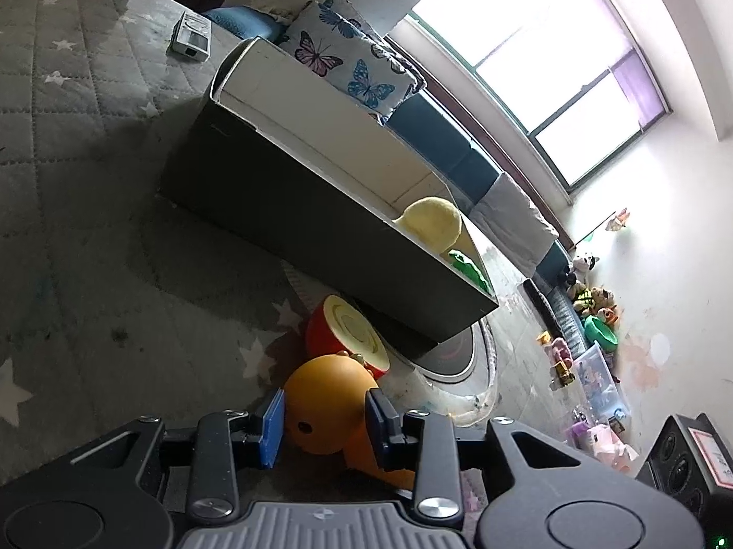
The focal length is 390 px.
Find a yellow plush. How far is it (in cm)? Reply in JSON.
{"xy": [431, 220], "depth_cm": 29.4}
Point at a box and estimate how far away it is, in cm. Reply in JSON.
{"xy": [283, 161], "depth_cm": 19.5}
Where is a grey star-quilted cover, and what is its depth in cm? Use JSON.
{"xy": [49, 102], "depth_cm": 18.4}
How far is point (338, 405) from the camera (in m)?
0.151
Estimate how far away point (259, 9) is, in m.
1.259
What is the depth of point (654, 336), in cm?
166.8
